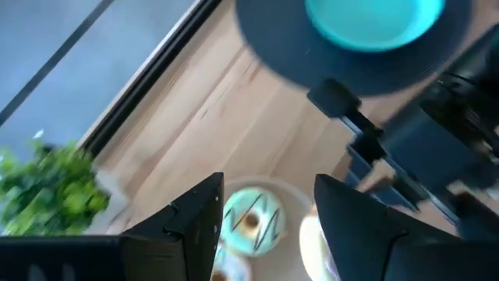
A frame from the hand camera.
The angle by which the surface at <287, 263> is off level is 1 deg.
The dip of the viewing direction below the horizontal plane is 73 deg.
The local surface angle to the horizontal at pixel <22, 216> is 3 deg.
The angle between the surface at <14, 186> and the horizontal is 24 deg.
